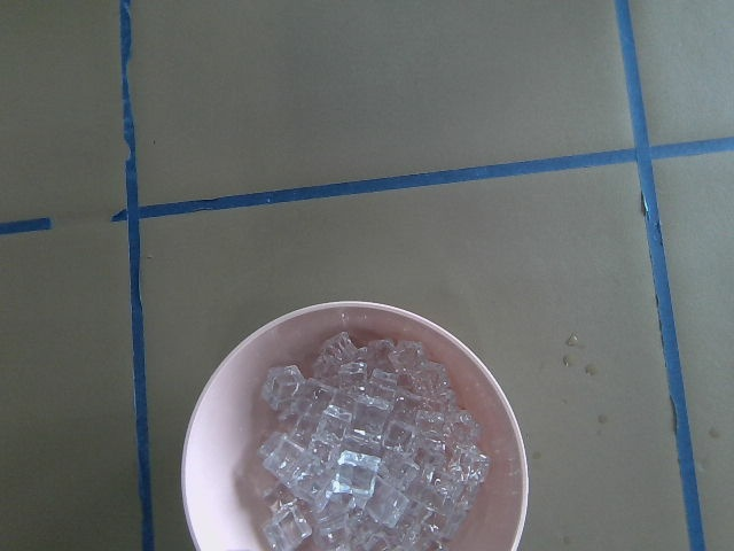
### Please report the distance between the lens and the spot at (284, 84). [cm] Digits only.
43.3

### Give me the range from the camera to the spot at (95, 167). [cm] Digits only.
44.4

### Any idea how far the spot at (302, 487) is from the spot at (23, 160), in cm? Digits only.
35.9

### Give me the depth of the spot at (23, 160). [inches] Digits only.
17.7

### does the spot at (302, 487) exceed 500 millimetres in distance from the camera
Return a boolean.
false

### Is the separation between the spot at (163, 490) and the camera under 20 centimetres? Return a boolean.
false

